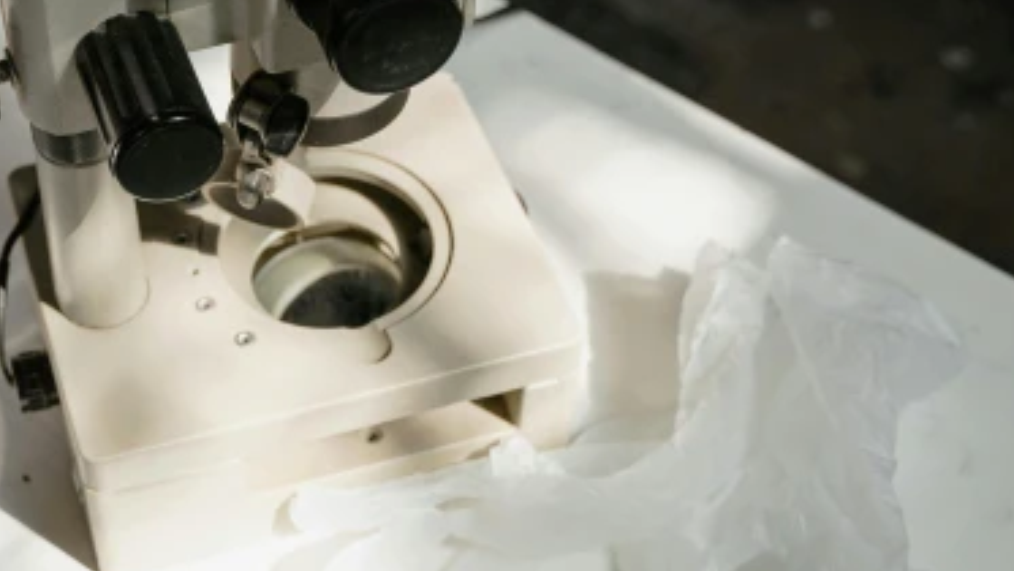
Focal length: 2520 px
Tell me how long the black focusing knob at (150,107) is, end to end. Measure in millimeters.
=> Roughly 53 millimeters
